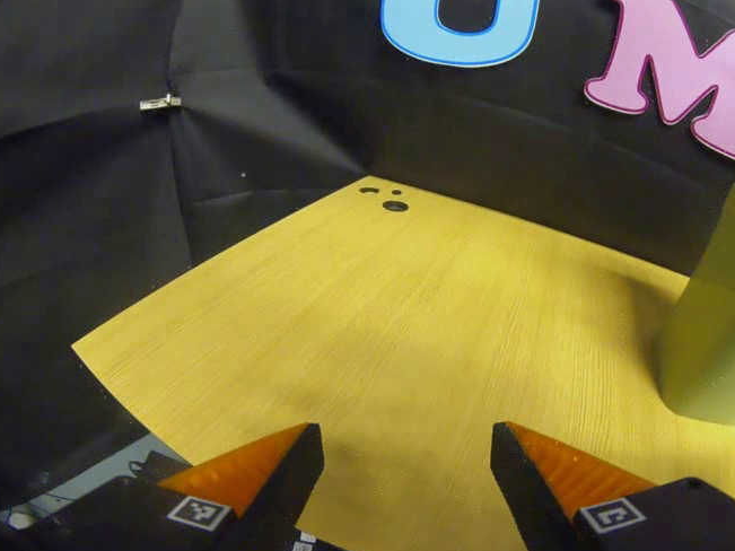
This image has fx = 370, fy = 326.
**How distant is the surface at 435,107 from the wooden table at 401,341 in centimeters? Answer in JSON.**
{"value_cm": 50.9}

**Between the surface at 667,238 and the surface at 169,255, what's the distance in centimeters? Answer in JSON.**
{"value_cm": 113.3}

**When you look at this picture and think about how far things are from the camera, which would you say is nearer, the surface at 667,238 or the wooden table at 401,341? Answer in JSON.**
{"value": "wooden table at 401,341"}

